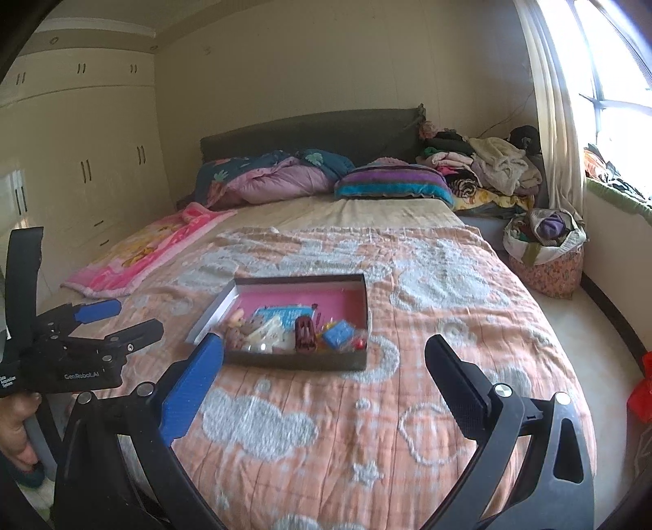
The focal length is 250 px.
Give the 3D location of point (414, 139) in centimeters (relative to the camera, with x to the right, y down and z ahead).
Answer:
(76.7, -108.3, 182.2)

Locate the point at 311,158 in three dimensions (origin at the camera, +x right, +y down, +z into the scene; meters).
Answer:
(-0.075, -0.648, 1.400)

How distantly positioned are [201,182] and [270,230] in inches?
36.39

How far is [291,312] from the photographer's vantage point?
0.48 meters

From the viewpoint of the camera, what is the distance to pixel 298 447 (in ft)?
0.81

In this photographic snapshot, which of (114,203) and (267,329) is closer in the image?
(267,329)

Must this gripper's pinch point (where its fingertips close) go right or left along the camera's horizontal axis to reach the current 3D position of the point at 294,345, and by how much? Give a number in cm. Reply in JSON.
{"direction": "left", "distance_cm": 4.8}

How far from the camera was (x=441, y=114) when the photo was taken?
5.844ft

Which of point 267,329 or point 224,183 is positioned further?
point 224,183

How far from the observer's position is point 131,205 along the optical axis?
205.5 centimetres

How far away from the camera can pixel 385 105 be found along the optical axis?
188.8 cm

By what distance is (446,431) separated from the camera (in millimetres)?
230

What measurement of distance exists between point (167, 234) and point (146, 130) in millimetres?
2166

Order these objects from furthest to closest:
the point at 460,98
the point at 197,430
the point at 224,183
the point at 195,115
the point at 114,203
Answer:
1. the point at 195,115
2. the point at 114,203
3. the point at 460,98
4. the point at 224,183
5. the point at 197,430

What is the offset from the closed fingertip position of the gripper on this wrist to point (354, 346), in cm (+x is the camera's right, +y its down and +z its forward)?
(4.2, 7.3, 20.5)

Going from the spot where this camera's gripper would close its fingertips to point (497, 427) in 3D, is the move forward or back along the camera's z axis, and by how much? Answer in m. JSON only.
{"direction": "back", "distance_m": 0.080}

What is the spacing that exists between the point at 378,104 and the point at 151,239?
2.10 m

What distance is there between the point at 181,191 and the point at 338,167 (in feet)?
7.29

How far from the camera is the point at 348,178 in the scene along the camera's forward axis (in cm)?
130.6

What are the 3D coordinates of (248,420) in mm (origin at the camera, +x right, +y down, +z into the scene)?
(-102, 208, 281)

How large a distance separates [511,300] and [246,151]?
2369mm

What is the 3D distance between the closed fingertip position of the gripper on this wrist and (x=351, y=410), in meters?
0.21

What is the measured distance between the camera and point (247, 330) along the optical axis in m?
0.40

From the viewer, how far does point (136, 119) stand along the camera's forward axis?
1873mm

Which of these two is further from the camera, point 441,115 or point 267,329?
point 441,115

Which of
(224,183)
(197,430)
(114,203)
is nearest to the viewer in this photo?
(197,430)

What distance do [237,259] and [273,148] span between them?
5.669 feet
